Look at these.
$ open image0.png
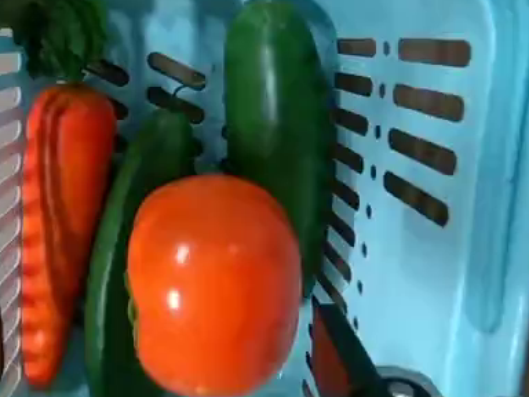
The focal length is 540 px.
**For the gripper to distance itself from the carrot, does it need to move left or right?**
right

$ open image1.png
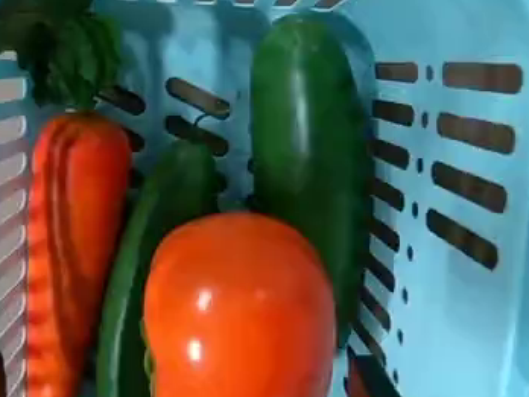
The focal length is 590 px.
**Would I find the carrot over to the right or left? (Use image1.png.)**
left

